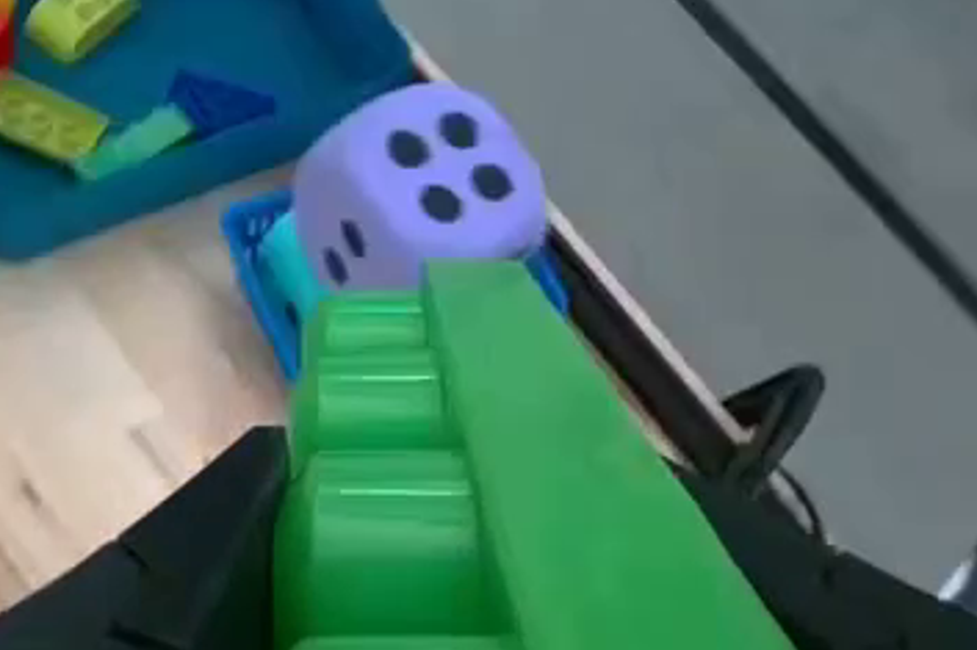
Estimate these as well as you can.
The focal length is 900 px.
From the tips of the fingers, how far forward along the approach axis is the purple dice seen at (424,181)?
Around 9.7 in.
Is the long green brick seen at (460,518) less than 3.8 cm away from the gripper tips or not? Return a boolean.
True
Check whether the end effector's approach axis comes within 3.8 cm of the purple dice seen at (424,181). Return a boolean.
True
